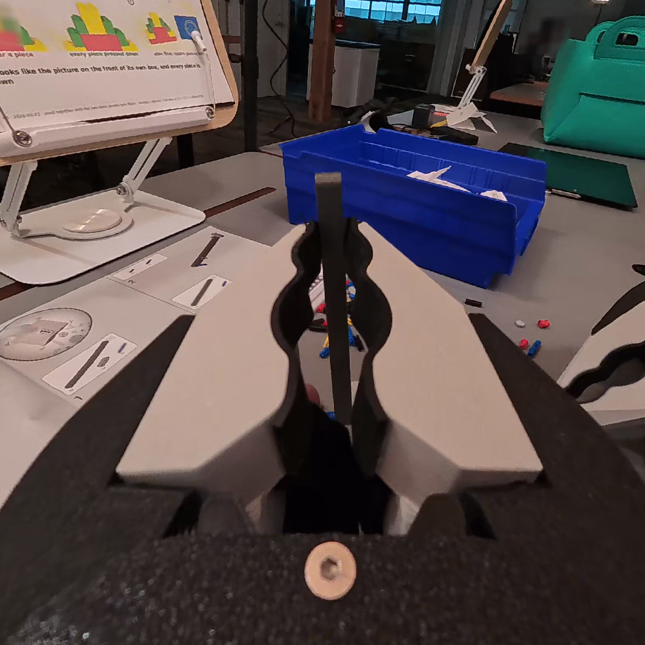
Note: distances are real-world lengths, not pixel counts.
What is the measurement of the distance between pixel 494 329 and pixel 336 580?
59 millimetres

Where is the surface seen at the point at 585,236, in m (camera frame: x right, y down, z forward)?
(0.384, -0.128, 0.587)

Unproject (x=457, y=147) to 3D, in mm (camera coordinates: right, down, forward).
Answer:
(194, -252, 568)

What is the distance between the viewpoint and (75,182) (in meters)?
2.240

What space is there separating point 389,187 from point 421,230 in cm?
5.9

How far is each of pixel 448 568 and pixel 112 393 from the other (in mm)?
62

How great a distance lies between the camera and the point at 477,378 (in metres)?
0.081

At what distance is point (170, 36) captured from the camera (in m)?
0.417

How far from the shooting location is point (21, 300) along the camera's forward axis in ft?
1.241

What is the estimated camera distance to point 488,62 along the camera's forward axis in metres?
2.922

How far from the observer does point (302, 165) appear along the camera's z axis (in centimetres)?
48.3

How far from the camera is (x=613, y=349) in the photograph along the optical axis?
278mm

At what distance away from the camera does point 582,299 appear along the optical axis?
44.4cm

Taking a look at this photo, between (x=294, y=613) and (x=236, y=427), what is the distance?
0.030 meters

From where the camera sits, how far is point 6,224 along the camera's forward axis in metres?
0.445

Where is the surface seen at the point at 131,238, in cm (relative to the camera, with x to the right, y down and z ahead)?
(-21.3, -9.9, 47.6)
